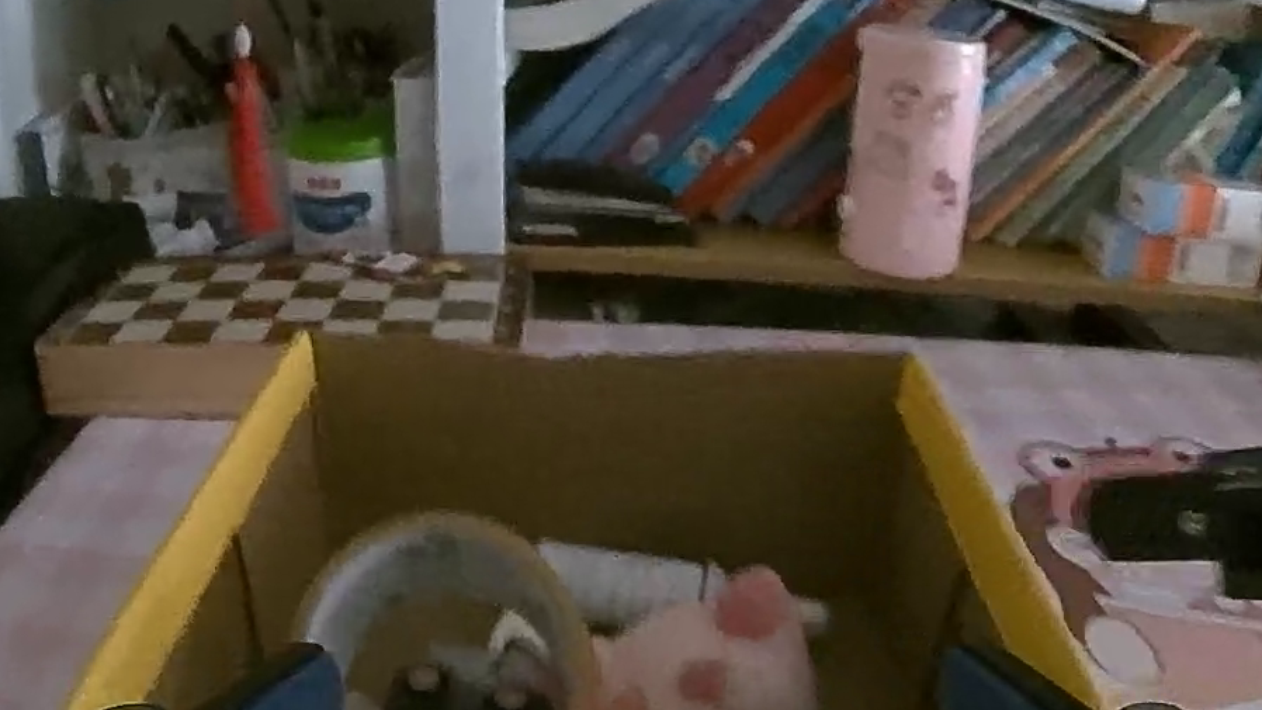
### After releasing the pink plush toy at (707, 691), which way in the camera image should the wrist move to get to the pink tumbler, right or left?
right

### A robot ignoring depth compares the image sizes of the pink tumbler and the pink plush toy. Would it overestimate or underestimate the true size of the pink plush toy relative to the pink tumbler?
overestimate

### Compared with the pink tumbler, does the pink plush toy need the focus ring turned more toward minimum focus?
yes

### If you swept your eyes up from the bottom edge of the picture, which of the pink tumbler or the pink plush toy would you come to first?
the pink plush toy

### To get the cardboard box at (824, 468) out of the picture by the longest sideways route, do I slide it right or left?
left

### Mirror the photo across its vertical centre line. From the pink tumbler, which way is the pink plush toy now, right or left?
right

